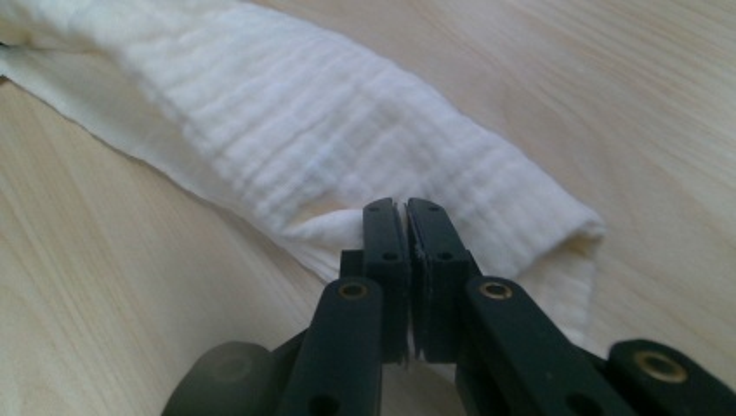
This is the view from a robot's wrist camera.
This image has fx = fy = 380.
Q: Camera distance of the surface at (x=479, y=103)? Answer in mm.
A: 140 millimetres
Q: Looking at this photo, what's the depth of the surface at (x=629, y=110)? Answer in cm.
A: 13.2 centimetres
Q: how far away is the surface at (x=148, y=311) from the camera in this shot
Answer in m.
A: 0.117 metres
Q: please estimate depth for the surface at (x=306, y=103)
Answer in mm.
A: 134 millimetres
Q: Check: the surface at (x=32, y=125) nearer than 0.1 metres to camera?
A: No
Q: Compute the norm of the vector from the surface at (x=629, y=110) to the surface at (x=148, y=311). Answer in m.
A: 0.175 metres
